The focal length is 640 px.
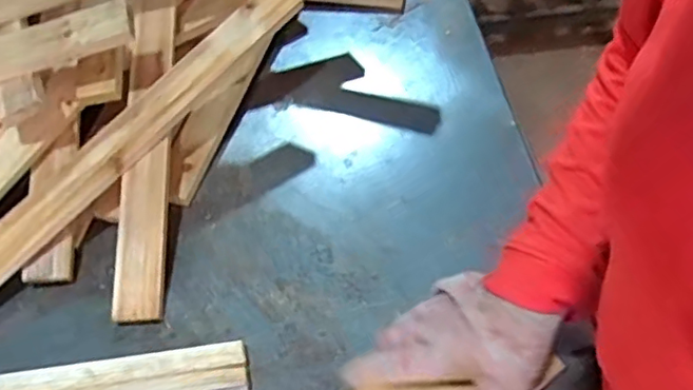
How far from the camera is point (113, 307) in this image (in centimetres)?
54.4

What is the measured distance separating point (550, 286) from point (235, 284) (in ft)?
0.92

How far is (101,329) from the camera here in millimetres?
562

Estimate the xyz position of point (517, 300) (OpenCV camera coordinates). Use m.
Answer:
(0.120, 0.074, 0.446)

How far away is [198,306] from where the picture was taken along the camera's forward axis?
0.56 meters

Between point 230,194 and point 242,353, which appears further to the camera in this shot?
point 230,194

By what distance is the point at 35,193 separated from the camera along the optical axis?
575 millimetres

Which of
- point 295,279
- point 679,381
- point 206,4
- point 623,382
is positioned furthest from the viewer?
point 206,4

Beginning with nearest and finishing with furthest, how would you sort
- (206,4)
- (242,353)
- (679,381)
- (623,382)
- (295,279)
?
(679,381)
(623,382)
(242,353)
(295,279)
(206,4)

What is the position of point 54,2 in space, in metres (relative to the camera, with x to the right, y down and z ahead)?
(-0.270, -0.179, 0.594)

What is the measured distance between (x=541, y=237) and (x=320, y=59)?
1.298 ft

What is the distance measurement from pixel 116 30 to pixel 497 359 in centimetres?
40.6

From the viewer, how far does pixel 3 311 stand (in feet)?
1.85

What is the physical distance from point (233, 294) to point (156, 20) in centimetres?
29.2

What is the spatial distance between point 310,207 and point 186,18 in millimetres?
240

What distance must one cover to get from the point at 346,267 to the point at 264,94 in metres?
0.24

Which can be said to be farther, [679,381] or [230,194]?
[230,194]

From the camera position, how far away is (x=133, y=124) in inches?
22.94

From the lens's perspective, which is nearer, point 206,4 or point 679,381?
point 679,381

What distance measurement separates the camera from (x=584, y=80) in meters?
1.75

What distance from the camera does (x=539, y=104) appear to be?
177.7 cm

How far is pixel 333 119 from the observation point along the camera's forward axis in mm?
682

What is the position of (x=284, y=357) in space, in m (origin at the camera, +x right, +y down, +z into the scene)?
(-0.051, 0.135, 0.532)
